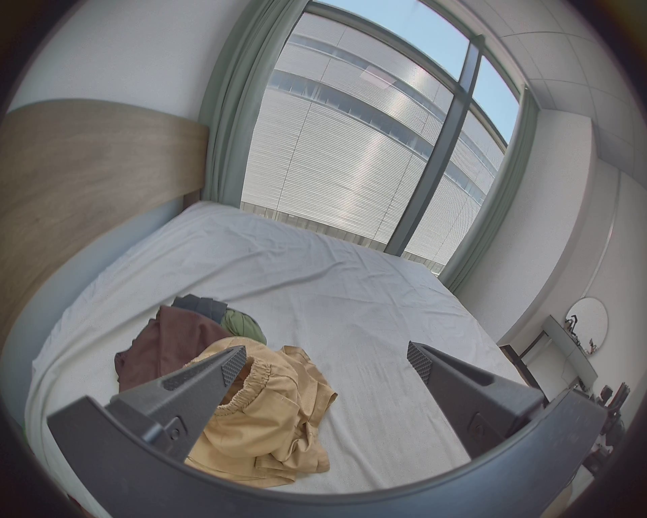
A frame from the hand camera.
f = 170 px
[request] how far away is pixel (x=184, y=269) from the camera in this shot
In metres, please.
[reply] 0.472 m.
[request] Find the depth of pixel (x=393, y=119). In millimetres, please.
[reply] 1044 mm.
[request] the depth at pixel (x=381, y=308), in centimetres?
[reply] 71.0 cm.
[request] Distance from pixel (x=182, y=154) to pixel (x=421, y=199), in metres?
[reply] 1.658 m.
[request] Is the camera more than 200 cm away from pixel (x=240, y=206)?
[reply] No.
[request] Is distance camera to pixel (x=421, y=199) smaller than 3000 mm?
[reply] Yes.
